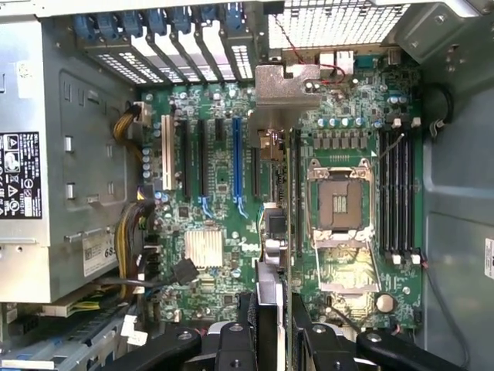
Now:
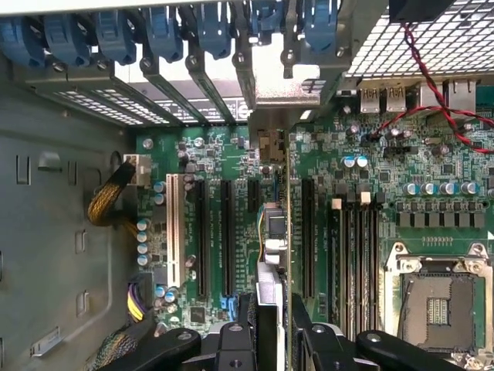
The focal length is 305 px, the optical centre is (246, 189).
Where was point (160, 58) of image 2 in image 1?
[156, 34]
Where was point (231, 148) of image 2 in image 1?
[204, 99]
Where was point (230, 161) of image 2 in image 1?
[204, 108]
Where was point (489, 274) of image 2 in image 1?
[371, 178]
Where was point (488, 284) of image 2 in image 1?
[371, 184]
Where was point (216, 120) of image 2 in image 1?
[195, 80]
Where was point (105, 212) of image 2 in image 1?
[124, 131]
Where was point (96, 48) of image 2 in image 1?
[121, 29]
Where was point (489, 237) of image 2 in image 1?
[372, 155]
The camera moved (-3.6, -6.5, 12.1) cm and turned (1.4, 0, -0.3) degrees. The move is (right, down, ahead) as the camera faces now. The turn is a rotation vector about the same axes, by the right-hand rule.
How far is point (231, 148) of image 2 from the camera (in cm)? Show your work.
Same point in image 1: (204, 99)
Lens distortion: small
Corrected for the turn = (204, 99) rotated by (-1.4, 0, 0.3) degrees = (205, 107)
Disparity in y = 107 - 148 = -41 px
Pixels from centre = 107 - 189 = -82 px
Depth = (focal length × move down - pixels from centre × move ahead) / disparity = (305 × (-6.5) - (-82) × 12.1) / (-41) = (-1982.5 - (-992.2)) / (-41) = -990.3 / (-41) = 24.2 cm
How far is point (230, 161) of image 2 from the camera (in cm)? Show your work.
Same point in image 1: (204, 108)
Lens distortion: small
Corrected for the turn = (204, 108) rotated by (-1.4, 0, 0.3) degrees = (205, 116)
Disparity in y = 116 - 161 = -45 px
Pixels from centre = 116 - 189 = -73 px
Depth = (focal length × move down - pixels from centre × move ahead) / disparity = (305 × (-6.5) - (-73) × 12.1) / (-45) = (-1982.5 - (-883.3)) / (-45) = -1099.2 / (-45) = 24.4 cm
